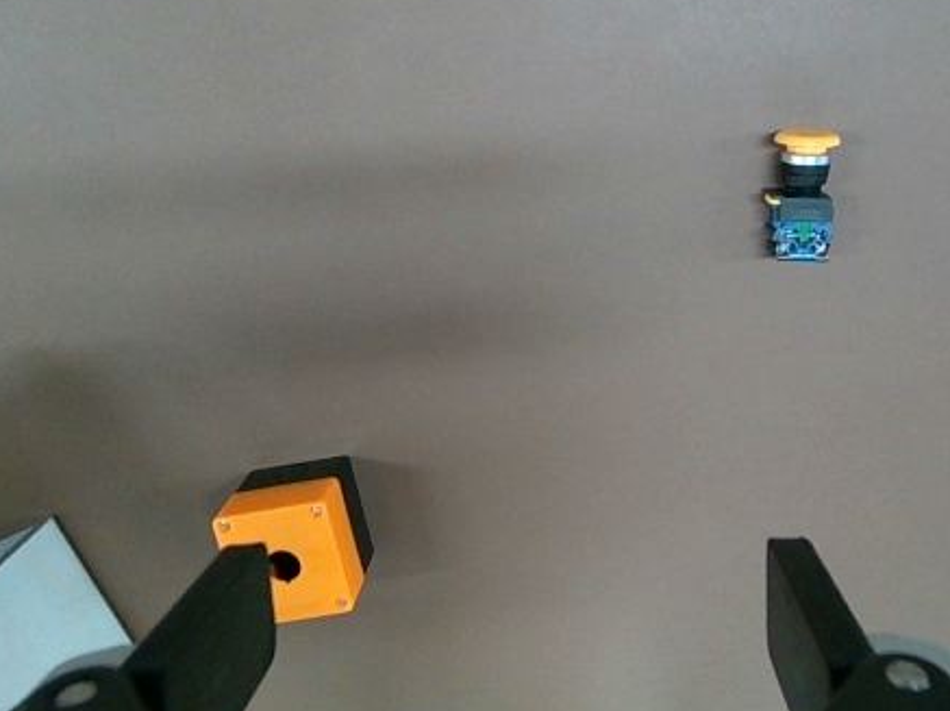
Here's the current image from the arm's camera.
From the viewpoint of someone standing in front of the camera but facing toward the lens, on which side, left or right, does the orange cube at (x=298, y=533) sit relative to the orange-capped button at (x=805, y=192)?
right

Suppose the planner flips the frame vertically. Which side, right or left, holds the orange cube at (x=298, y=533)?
left

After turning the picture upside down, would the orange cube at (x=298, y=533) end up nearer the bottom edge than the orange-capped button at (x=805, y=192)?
no

